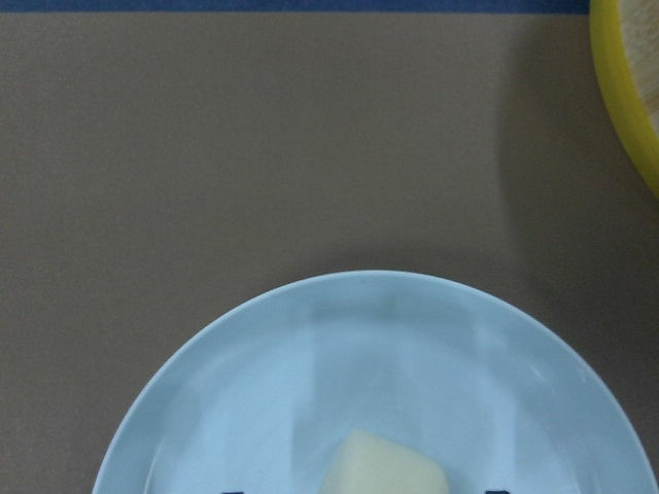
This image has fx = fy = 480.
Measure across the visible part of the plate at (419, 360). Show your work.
Actual size ≈ 14.4 cm
Opposite edges: (149, 382), (601, 382)
Apparent size = 601 - 149 = 452 px
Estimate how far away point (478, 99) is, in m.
0.186
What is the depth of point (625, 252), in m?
0.180
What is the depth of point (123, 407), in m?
0.174
